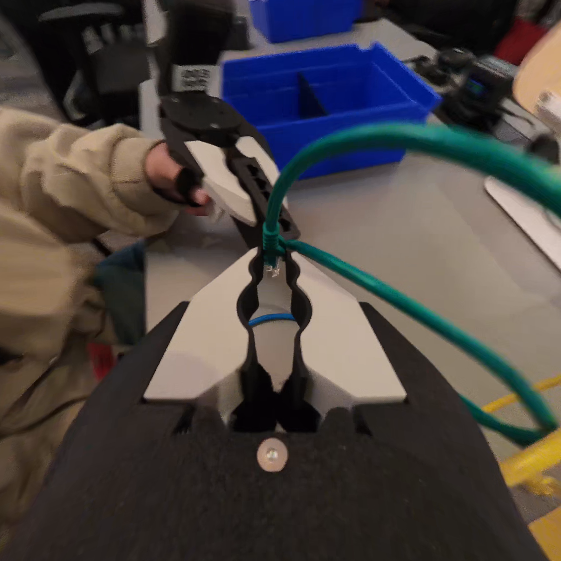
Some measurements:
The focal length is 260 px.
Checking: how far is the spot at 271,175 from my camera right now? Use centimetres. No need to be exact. ~24 centimetres
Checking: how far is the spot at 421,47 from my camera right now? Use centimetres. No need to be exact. ~69 centimetres
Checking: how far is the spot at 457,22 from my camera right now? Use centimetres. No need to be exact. ~90 centimetres
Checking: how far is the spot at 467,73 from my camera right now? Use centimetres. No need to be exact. ~46 centimetres
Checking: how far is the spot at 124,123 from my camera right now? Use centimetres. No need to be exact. ~110 centimetres
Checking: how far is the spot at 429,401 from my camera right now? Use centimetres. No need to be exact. ~6 centimetres
